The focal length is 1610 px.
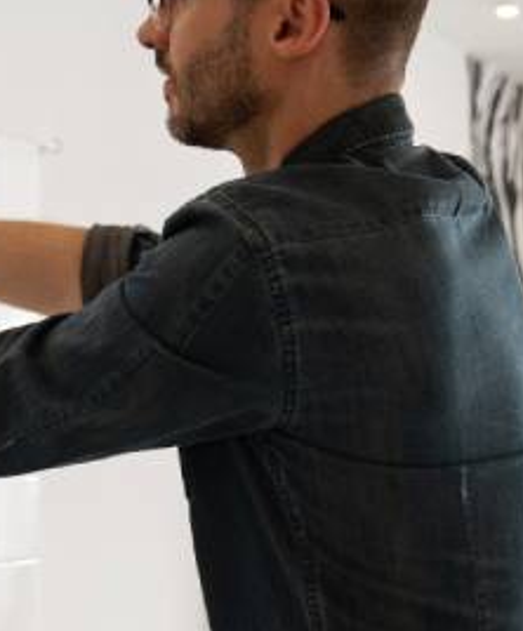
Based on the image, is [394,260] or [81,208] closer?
[394,260]

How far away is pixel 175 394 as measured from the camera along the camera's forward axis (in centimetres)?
108

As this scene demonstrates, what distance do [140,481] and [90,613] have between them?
25 cm

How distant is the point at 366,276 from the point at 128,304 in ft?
0.54

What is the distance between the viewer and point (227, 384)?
3.54 feet

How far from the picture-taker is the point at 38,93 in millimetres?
2318

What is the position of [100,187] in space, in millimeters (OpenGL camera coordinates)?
(-258, 205, -2572)

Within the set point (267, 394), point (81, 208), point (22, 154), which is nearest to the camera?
point (267, 394)

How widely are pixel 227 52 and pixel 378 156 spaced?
148mm

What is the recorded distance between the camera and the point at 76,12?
2.43 meters

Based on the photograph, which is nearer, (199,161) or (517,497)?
(517,497)

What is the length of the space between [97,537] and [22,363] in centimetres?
143

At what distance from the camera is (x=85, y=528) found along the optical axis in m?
2.49

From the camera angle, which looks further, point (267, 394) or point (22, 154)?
point (22, 154)

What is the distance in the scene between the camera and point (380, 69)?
1257 mm

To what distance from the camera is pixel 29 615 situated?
208 centimetres

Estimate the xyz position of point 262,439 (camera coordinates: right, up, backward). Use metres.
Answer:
(0.00, -0.09, -1.13)

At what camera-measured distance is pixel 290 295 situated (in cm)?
108

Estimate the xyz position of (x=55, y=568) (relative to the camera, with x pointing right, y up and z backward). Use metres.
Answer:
(-0.31, -0.38, -2.41)

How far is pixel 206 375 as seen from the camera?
3.54ft

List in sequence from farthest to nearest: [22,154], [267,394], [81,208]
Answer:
[81,208]
[22,154]
[267,394]

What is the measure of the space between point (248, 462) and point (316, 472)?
2.5 inches

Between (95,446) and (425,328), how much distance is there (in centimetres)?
24
